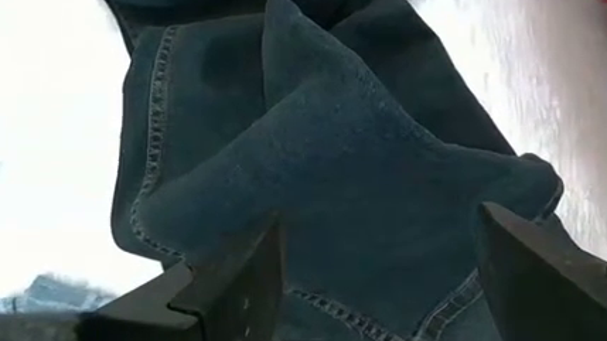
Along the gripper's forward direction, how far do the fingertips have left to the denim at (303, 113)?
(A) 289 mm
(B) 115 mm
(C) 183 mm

(B)

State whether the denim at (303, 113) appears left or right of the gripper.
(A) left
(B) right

(A)

